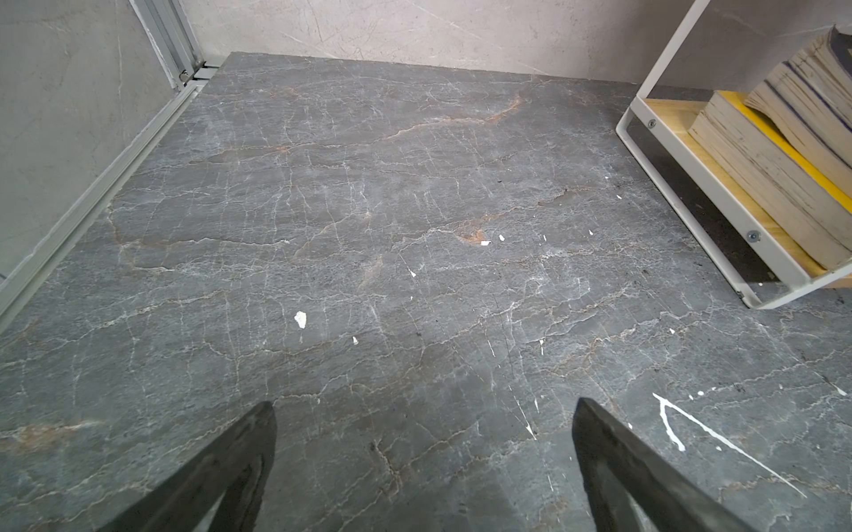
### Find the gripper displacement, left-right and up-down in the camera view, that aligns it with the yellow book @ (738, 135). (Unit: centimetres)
24 cm to the right and 6 cm up.

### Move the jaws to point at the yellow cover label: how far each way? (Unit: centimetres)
25 cm to the right and 8 cm up.

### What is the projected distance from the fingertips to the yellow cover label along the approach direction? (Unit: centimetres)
19 cm.

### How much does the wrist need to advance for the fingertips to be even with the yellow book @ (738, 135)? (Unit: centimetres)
17 cm.

